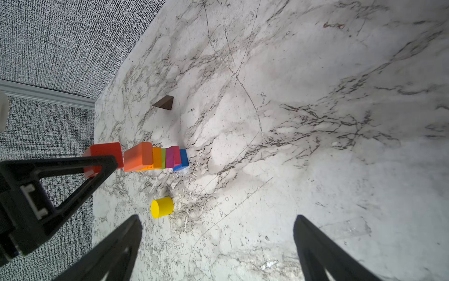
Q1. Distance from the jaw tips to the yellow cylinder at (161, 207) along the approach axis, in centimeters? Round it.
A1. 14

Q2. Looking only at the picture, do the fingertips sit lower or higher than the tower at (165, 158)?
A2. lower

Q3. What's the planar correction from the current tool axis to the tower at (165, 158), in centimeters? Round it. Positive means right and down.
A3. -8, 5

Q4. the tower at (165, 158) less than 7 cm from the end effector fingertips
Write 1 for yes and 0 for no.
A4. 0

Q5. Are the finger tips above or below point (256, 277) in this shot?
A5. above

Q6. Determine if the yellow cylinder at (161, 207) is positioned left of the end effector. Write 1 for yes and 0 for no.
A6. 1

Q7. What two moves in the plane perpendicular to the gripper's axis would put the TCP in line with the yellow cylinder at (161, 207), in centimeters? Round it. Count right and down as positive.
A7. -10, 15

